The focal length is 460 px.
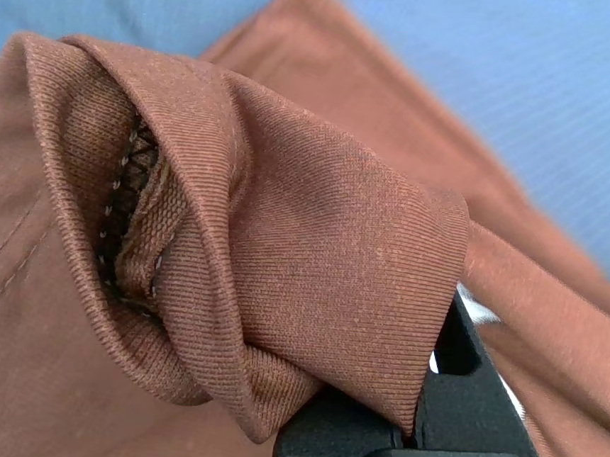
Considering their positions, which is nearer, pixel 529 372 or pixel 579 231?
pixel 529 372

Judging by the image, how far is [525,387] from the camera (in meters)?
0.189

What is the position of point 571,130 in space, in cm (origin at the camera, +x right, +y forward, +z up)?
(17.5, 29.2, 6.5)

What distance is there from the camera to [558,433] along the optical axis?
18.4 centimetres

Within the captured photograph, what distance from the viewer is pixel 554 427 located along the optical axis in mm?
185

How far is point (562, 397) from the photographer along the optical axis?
0.193 meters

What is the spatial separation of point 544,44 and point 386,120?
0.518 ft

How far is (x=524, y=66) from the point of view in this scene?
0.969 feet

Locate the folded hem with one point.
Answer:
[283, 266]

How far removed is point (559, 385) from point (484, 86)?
0.179 metres

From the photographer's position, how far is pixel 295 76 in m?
0.228

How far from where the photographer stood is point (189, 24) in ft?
0.739

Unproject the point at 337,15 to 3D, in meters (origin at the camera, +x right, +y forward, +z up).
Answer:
(0.017, 0.237, 0.108)

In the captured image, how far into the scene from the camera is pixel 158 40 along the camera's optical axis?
218mm

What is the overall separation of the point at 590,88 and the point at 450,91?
121 millimetres

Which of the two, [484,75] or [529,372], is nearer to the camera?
[529,372]

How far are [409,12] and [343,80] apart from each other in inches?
3.20
